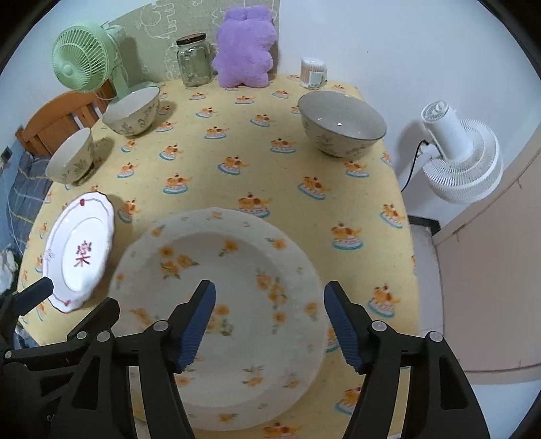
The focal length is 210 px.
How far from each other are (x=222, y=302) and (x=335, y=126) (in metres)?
0.288

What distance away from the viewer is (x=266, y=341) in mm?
159

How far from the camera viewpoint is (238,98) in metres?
0.358

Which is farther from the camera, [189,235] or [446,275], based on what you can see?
[446,275]

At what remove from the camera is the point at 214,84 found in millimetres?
398

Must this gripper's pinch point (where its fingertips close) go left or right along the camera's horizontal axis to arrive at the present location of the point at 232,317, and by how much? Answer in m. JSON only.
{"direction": "left", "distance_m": 0.034}

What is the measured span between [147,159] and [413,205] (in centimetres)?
113.3

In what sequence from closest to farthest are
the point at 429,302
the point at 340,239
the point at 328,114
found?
the point at 340,239 → the point at 328,114 → the point at 429,302

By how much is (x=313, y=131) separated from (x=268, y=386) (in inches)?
10.69

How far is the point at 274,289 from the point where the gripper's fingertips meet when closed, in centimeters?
4.8

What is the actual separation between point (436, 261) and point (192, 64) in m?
1.435

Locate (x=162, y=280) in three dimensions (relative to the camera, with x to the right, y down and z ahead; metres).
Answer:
(-0.105, 0.048, 0.182)

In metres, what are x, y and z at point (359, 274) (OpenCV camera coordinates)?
(0.098, 0.047, 0.208)

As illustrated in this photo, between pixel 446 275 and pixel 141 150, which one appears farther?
pixel 446 275

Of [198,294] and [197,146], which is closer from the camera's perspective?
[198,294]

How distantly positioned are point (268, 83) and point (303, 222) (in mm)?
356

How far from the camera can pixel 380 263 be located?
214 mm

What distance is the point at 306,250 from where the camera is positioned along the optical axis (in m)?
0.220

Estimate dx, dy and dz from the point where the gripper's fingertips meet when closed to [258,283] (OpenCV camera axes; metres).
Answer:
(-0.010, 0.010, 0.055)

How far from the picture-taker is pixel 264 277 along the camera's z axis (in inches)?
7.13

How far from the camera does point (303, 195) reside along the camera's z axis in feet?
0.825

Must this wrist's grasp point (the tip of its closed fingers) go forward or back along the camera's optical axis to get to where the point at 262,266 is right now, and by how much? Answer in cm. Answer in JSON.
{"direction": "forward", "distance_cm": 5.1}

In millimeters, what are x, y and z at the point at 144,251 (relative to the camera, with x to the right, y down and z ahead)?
(-121, 19, 175)

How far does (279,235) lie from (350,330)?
117mm

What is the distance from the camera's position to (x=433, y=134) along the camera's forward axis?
34.9 centimetres

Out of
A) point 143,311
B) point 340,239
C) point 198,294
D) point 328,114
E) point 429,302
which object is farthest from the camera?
point 429,302

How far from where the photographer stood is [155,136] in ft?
1.017
